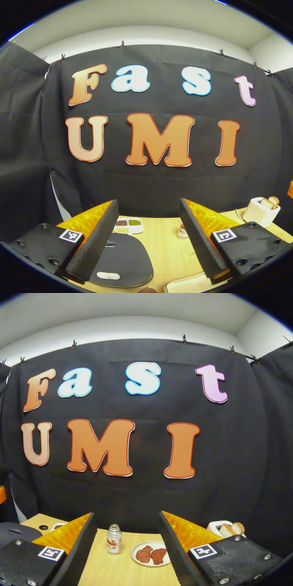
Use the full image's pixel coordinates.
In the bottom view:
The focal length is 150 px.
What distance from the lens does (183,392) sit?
2.319 feet

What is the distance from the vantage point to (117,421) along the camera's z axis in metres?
0.70

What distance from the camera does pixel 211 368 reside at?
719 millimetres

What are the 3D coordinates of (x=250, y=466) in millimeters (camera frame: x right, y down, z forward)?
(603, 156, 679)

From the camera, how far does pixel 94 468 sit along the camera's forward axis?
696 millimetres

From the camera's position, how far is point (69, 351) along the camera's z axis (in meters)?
0.72

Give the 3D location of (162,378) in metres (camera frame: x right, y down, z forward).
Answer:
(0.091, -0.361, 0.712)

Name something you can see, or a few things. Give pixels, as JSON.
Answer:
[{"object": "desk", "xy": [115, 574]}]

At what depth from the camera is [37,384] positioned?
0.71 m

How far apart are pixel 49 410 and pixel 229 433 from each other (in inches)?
39.39

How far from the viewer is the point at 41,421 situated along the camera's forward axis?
71.2cm

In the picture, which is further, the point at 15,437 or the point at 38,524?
the point at 15,437

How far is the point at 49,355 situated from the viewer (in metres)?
0.72

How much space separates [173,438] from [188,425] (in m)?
0.10

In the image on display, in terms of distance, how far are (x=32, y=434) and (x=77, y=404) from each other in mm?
373

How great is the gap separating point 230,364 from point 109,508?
121.9cm
